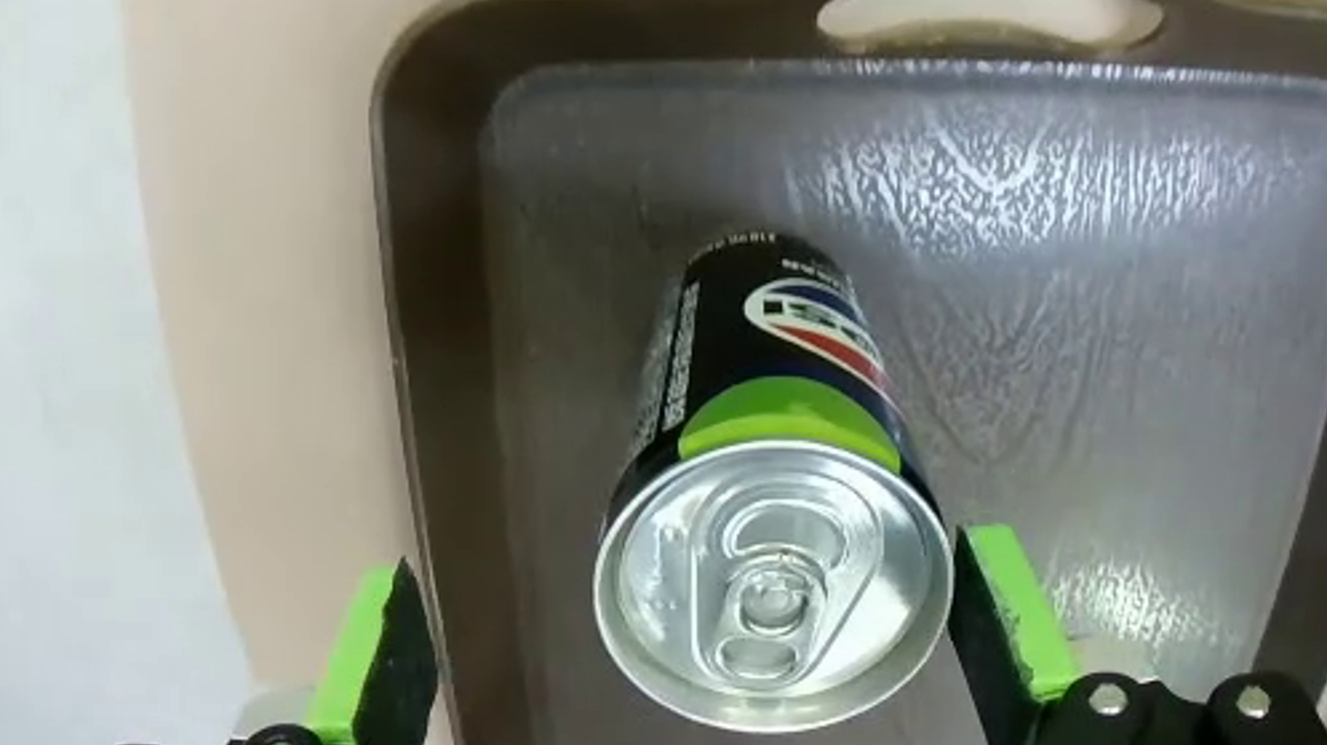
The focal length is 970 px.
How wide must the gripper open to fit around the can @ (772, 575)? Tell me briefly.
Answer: About 4.7 cm across.
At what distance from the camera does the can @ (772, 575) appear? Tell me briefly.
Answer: 13.1 cm from the camera.
